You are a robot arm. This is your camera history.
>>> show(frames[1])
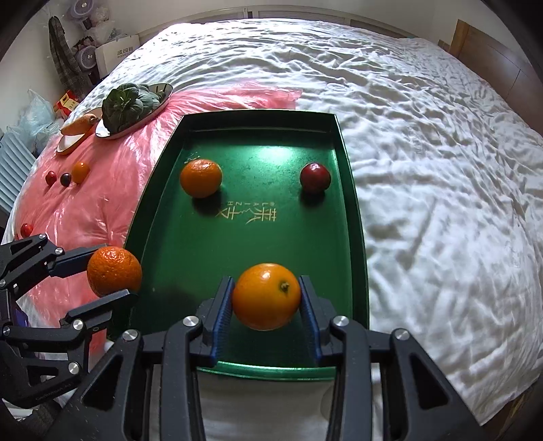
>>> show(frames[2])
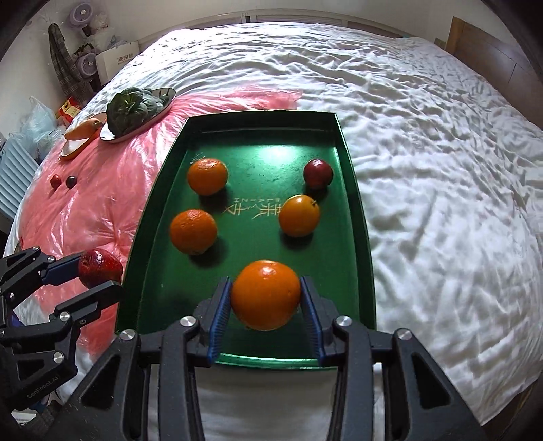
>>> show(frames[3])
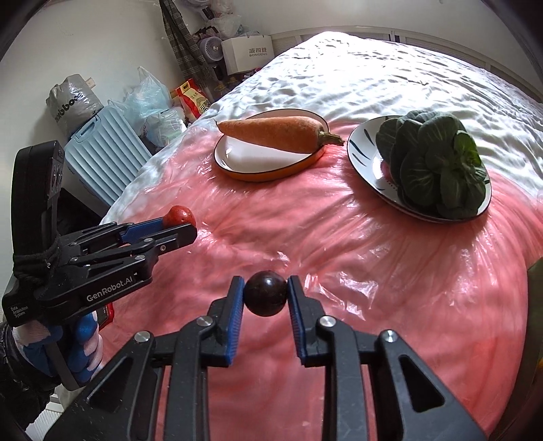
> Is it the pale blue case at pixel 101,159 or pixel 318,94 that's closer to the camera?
pixel 318,94
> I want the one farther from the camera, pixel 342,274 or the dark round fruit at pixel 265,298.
pixel 342,274
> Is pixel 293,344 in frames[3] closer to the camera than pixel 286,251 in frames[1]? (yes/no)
Yes.
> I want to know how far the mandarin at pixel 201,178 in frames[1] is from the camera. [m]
0.197
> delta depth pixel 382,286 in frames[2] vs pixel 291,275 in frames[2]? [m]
0.057
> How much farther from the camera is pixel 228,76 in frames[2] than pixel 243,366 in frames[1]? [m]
0.218
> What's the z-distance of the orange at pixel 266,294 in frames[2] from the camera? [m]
0.102
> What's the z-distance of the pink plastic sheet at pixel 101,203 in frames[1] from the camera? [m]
0.218
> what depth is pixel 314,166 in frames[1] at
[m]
0.203
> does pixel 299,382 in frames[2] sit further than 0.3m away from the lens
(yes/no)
No.
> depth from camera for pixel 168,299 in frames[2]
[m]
0.179
